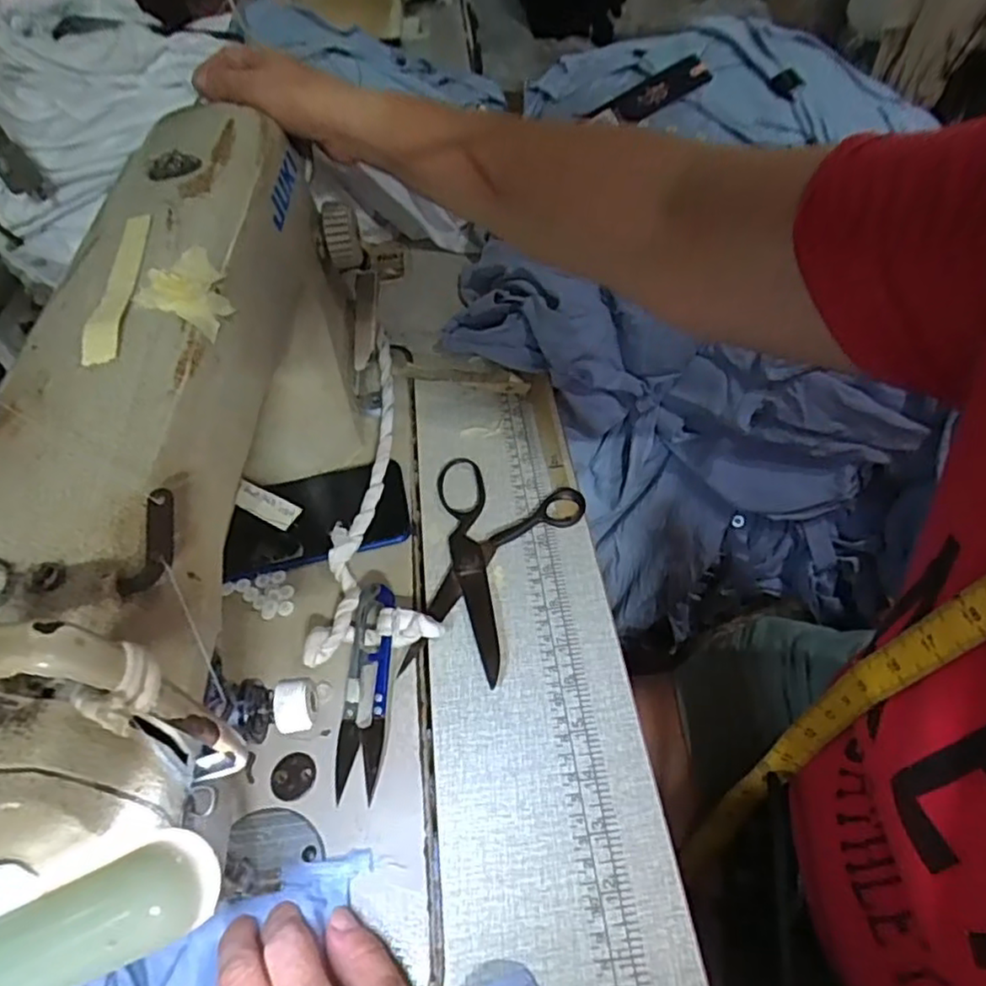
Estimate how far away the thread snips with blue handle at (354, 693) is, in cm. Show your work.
Edge pixels: (372, 583), (340, 801)
Physical size parallel to the image plane ≈ 12.6 cm
Apparent size = √((372 − 340)² + (801 − 583)²) = 220 px
Focal length ≈ 650 px
Depth = focal length × physical size / apparent size = 650 × 12.6 / 220 = 37.2 cm
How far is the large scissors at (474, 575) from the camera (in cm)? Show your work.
Edge pixels: (582, 495), (487, 683)
Physical size parallel to the image plane ≈ 13.6 cm
Apparent size = √((582 − 487)² + (683 − 495)²) = 211 px
Depth = focal length × physical size / apparent size = 650 × 13.6 / 211 = 41.9 cm
